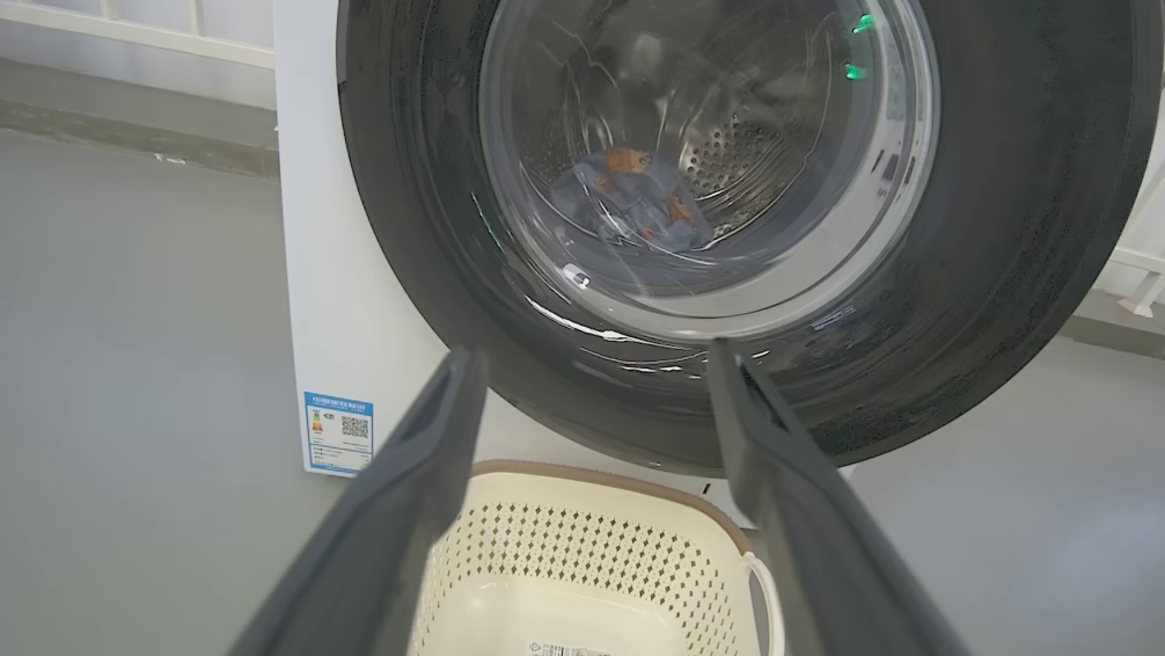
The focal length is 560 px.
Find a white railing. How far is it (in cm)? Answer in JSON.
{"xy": [159, 35], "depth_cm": 95.4}
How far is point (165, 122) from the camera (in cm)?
100.2
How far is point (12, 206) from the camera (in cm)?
82.7
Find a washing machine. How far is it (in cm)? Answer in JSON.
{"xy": [704, 99], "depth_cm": 45.0}
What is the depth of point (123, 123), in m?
0.973
